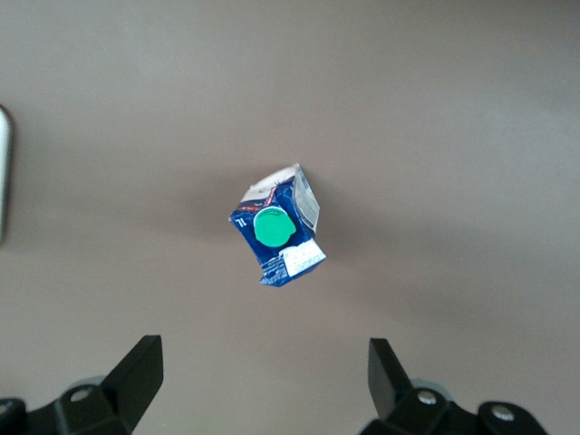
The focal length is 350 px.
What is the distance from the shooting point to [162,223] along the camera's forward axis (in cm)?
50.3

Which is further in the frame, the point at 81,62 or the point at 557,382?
the point at 557,382

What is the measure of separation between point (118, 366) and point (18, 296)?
55.9cm

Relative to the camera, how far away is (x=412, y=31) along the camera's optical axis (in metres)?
0.431

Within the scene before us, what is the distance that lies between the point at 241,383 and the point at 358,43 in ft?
1.733

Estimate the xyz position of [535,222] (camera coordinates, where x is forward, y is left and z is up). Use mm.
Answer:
(482, -337, -5)

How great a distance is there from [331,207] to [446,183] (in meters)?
0.159

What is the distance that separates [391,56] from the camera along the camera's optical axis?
0.439 m

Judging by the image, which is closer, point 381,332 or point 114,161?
point 114,161

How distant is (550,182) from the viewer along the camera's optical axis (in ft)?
1.536

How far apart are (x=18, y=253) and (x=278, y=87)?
457mm

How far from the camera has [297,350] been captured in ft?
1.782

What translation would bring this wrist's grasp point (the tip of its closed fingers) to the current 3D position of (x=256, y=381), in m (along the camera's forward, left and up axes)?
(0.396, 0.046, -0.200)

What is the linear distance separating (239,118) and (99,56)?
198 millimetres

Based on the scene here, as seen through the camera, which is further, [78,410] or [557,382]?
[557,382]

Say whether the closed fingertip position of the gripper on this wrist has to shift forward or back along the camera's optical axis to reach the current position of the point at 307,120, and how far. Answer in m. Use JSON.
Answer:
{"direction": "forward", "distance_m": 0.297}

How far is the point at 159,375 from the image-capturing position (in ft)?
0.504

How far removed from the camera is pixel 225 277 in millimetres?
519

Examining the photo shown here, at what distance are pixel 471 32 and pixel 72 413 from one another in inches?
20.52

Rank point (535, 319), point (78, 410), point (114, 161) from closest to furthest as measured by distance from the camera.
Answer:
point (78, 410) → point (114, 161) → point (535, 319)

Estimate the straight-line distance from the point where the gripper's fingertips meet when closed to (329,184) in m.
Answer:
0.339

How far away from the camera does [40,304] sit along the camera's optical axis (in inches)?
21.32

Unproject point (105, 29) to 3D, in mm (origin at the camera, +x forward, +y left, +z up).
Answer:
(444, 239, 242)

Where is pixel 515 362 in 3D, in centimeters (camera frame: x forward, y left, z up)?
(53.4, -34.3, -22.2)

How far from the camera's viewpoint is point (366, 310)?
523 mm

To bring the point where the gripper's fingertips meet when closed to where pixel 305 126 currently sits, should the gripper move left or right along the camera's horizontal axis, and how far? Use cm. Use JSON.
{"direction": "right", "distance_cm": 2.9}

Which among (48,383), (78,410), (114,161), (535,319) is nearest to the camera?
(78,410)
